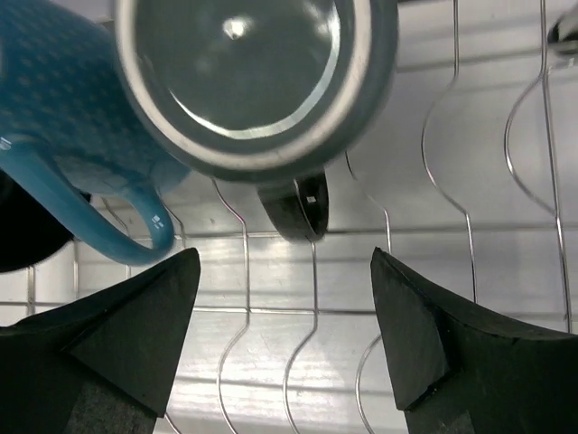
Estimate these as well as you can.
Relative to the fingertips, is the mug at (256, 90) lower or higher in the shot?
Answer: higher
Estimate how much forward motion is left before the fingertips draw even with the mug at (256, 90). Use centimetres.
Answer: 1.1 centimetres
